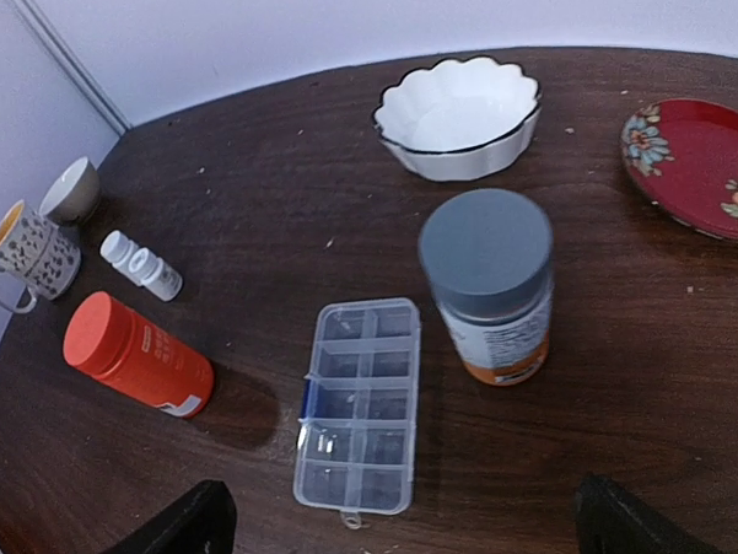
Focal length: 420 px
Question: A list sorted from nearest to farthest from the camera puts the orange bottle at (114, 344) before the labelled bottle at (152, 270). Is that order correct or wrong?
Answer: correct

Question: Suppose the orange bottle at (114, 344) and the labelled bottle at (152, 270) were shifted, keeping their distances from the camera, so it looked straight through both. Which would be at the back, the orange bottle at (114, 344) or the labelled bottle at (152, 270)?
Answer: the labelled bottle

